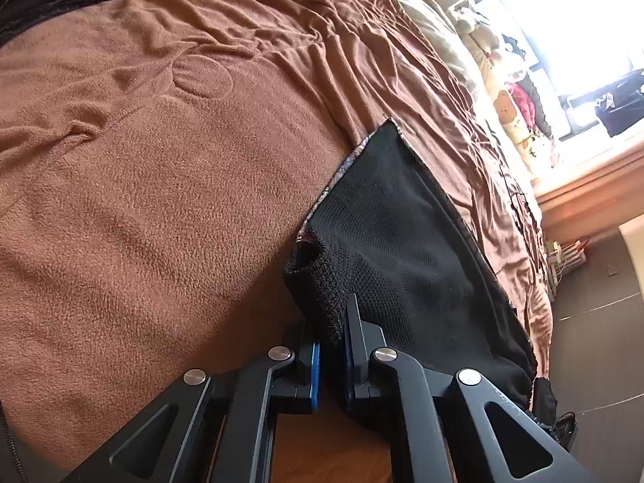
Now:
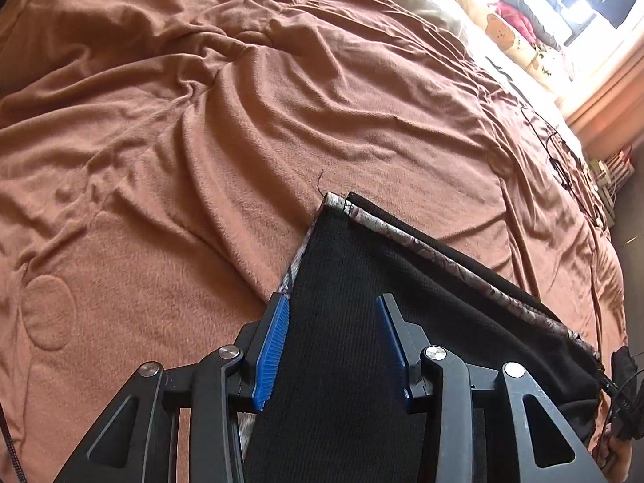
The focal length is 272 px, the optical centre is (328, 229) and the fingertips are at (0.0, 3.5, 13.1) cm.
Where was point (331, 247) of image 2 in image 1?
[385, 145]
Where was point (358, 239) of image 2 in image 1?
[399, 149]
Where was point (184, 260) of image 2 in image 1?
[313, 108]
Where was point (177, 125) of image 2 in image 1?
[310, 47]
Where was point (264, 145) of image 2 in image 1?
[359, 84]
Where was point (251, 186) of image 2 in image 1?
[348, 99]
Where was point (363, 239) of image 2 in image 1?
[401, 151]
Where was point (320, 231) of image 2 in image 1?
[381, 135]
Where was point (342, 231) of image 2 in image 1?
[393, 138]
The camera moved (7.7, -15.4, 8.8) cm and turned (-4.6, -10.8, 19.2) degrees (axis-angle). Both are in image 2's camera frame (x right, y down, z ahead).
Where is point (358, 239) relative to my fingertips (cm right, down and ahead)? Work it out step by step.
Match in image 1: (399, 149)
Lens distortion: small
With the camera's turn undone = (399, 149) rotated by (4.6, 10.8, -19.2) degrees = (421, 89)
Parallax in y = 89 - 239 = -150 px
Pixels from centre = 89 - 229 = -140 px
Depth = (focal length · move down - pixels from centre · move ahead) / parallax = (272 · (-15.4) - (-140) · 8.8) / (-150) = (-4188.8 - (-1232)) / (-150) = -2956.8 / (-150) = 19.7 cm
Right of the camera = (x - centre x) · depth / focal length = (358 - 328) · 19.7 / 272 = 2.2 cm
Down from the camera = (y - centre y) · depth / focal length = (239 - 229) · 19.7 / 272 = 0.7 cm
From the fingertips = (right, down, depth) - fingertips = (2.2, 0.7, 19.7) - (0.0, 3.5, 13.1) = (2.2, -2.8, 6.6) cm
Between the fingers? no
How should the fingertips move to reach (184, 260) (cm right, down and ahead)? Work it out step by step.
Match in image 1: (313, 108)
Lens distortion: too large to triangulate
Depth by eye ≈ 15.1 cm
Right of the camera ≈ -8.9 cm
Down from the camera ≈ 1.9 cm
From the fingertips = (right, down, depth) - fingertips = (-8.9, 1.9, 15.1) - (0.0, 3.5, 13.1) = (-8.9, -1.6, 2.0) cm
Between the fingers? no
